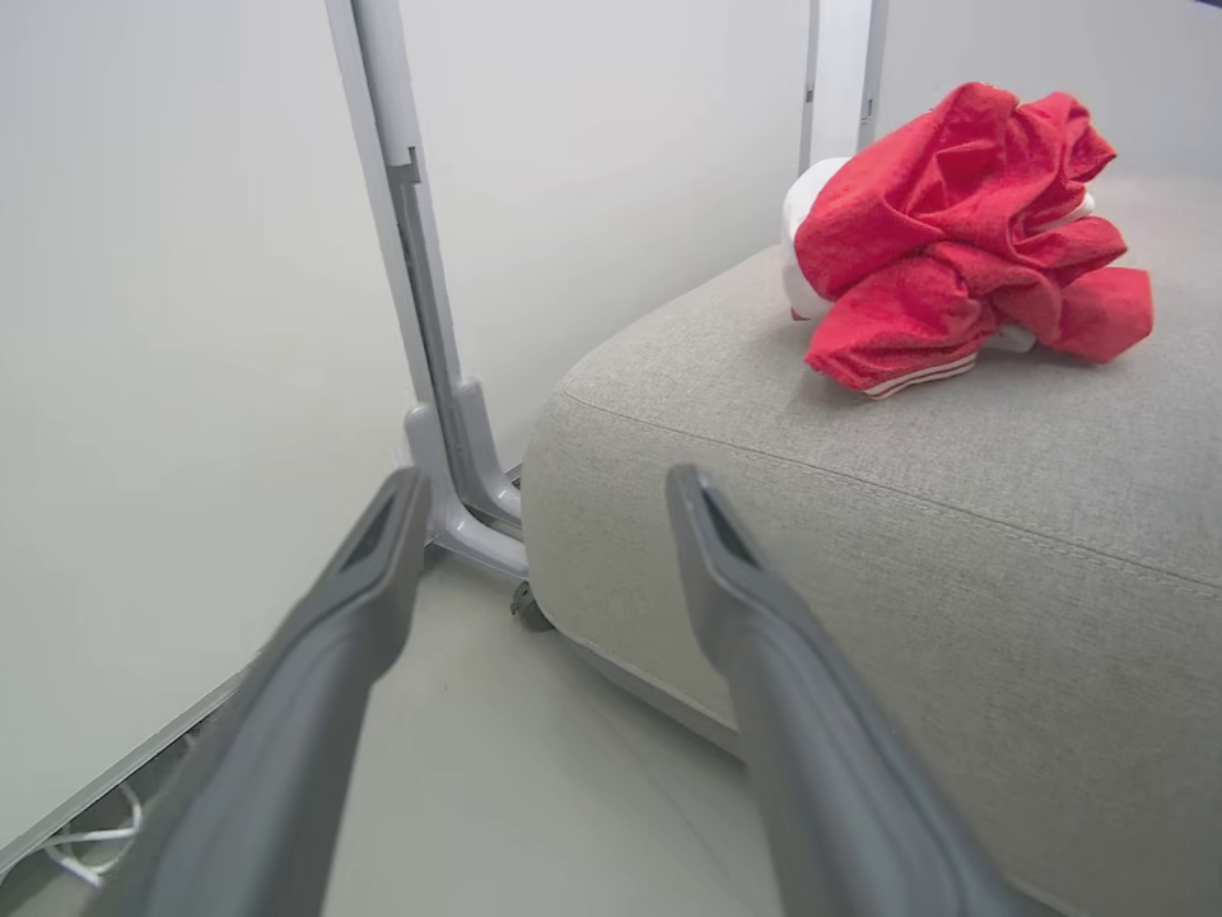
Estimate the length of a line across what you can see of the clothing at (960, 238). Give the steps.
Actual size ≈ 14.2 cm
Endpoints: (939, 103), (978, 354)
Size in the image = √((978 - 939)² + (354 - 103)²) = 254 px
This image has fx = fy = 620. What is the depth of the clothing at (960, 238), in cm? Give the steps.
Distance = focal length · actual size / size in the image = 620 · 14.2 / 254 = 34.7 cm
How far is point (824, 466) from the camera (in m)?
0.35
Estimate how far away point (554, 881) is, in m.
0.48
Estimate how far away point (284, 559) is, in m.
0.62
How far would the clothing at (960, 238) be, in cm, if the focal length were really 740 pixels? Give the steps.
Distance = focal length · actual size / size in the image = 740 · 14.2 / 254 = 41.4 cm
